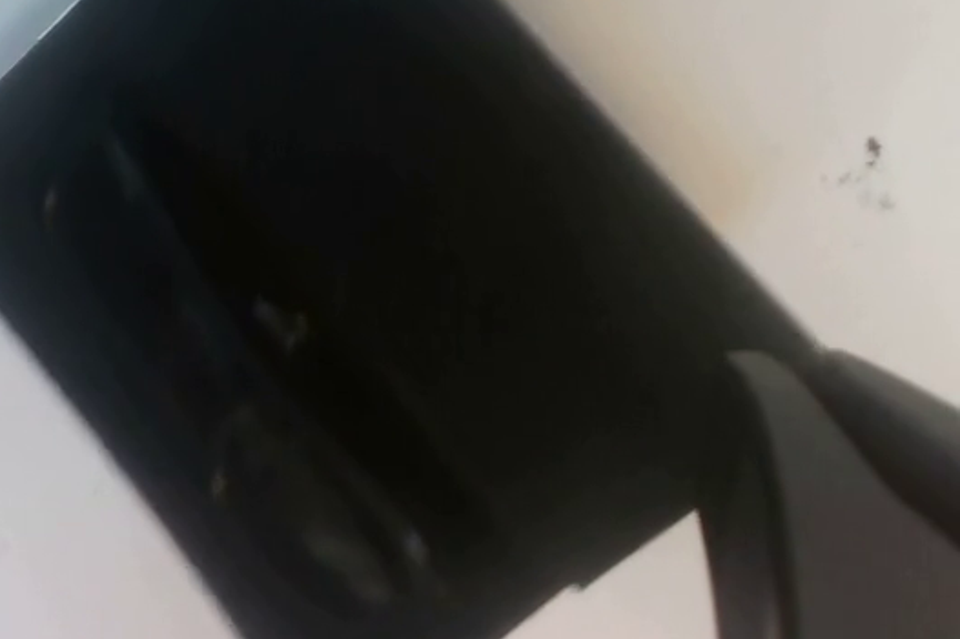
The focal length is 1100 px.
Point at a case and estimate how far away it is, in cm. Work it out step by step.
Position in the image: (339, 199)
Edges: (113, 452), (550, 58)
Apparent size = √((550 − 113)² + (452 − 58)²) = 588 px
Physical size ≈ 13.1 cm
Depth = focal length × physical size ÷ apparent size = 1100 × 13.1 ÷ 588 = 24.5 cm
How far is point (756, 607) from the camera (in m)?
0.065
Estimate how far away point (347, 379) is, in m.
0.236
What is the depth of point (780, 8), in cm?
24.7
